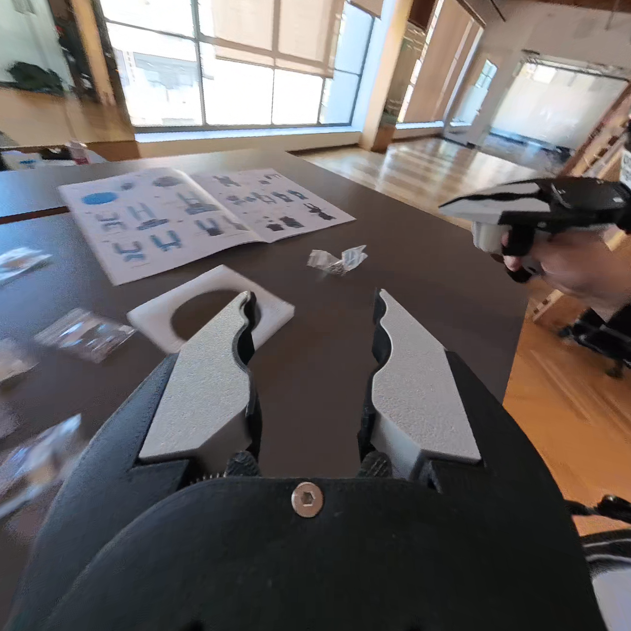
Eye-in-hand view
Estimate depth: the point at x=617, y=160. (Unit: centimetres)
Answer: 294.7 centimetres.
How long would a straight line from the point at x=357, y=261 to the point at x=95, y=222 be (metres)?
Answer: I get 0.370 metres.
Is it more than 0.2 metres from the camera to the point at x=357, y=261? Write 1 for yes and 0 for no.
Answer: 1
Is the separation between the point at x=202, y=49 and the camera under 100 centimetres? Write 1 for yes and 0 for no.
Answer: 0
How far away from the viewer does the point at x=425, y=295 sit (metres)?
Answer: I'd say 0.379 metres.
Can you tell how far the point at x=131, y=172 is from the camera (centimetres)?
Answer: The depth is 50.2 centimetres.
